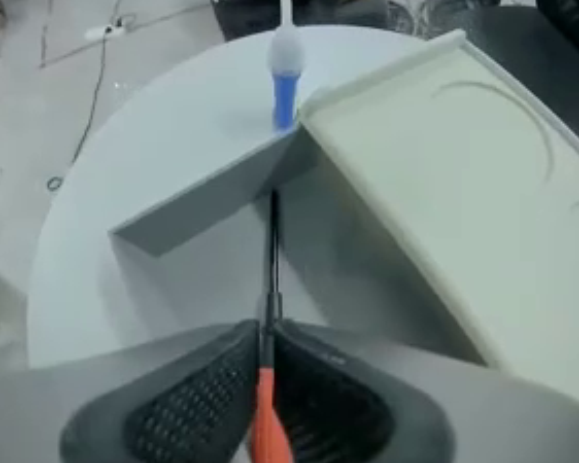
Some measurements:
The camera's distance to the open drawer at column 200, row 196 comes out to 16 centimeters.
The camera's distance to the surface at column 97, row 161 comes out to 23 centimeters.
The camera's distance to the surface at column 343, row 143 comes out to 15 centimeters.
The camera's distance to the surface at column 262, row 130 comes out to 24 centimeters.
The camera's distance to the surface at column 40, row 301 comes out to 19 centimeters.
